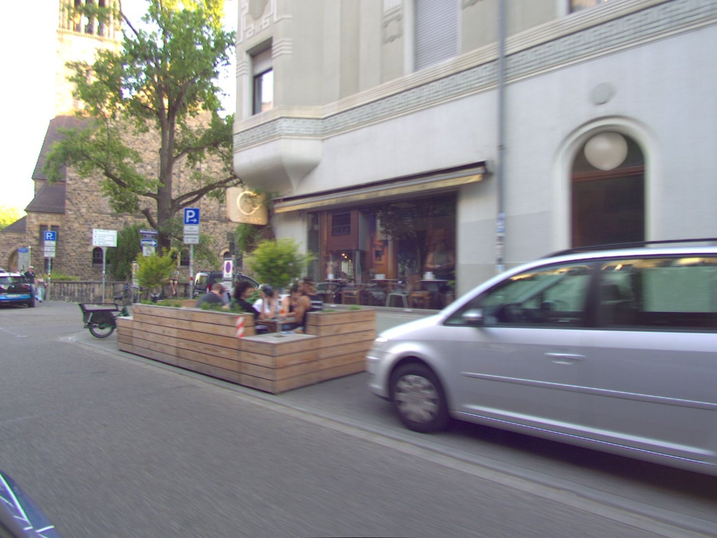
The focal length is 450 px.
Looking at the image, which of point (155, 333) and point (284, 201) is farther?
point (284, 201)

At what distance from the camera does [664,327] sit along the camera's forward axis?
2.81 m

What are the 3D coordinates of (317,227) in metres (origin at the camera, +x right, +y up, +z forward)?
(-1.04, 1.02, 11.37)

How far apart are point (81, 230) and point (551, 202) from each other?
1577 inches

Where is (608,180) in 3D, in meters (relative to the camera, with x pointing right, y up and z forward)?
(3.91, 1.33, 6.94)

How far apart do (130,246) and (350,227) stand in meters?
27.2

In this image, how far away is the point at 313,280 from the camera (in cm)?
642

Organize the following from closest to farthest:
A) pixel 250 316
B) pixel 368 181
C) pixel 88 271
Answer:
pixel 250 316
pixel 368 181
pixel 88 271

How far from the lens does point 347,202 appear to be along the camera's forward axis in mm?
10252

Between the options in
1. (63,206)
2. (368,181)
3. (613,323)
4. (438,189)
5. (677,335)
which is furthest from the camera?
(63,206)

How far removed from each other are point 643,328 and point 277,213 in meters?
10.0

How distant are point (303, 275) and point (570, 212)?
449 cm

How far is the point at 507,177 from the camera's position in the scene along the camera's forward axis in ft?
25.2

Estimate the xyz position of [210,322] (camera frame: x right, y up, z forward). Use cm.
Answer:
(-207, -72, 628)

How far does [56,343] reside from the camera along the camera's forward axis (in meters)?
9.73

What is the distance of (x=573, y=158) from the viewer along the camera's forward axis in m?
7.26

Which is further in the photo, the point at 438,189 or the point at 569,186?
the point at 438,189

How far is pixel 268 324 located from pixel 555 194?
16.4ft

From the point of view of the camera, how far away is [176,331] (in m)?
6.94

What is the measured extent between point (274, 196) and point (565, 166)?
7.44 m

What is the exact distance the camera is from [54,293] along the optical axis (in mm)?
26039

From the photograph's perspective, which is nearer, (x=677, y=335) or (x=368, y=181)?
(x=677, y=335)

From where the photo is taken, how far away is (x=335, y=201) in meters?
10.1
